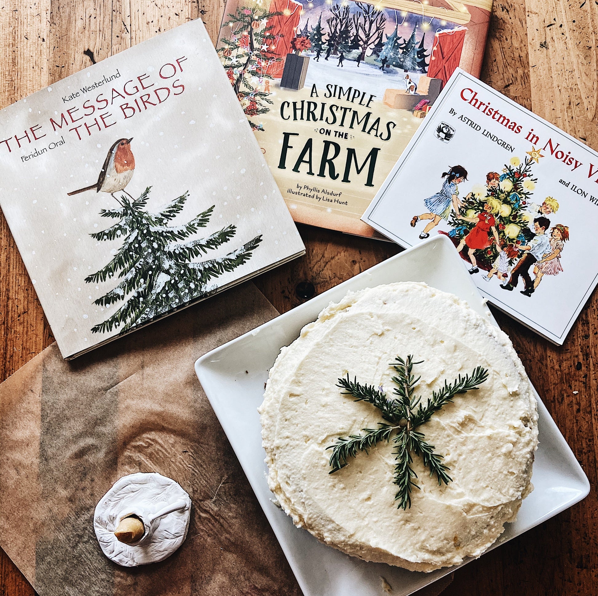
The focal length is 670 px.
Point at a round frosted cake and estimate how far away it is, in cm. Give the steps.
Pixel: (451, 430)
Opposite edges: (341, 301), (463, 559)
Size in the image = √((463 − 341)² + (559 − 301)²) = 285 px
True size ≈ 24.3 cm
Distance from the camera = focal length × true size / size in the image = 670 × 24.3 / 285 = 57.1 cm
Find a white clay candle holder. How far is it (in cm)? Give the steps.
Pixel: (152, 514)
Opposite edges: (101, 549), (183, 490)
Size in the image = √((183 − 101)² + (549 − 490)²) = 101 px
True size ≈ 9.8 cm
Distance from the camera = focal length × true size / size in the image = 670 × 9.8 / 101 = 65.0 cm
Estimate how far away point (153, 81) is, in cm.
68.4
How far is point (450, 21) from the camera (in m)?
0.687
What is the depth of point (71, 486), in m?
0.666
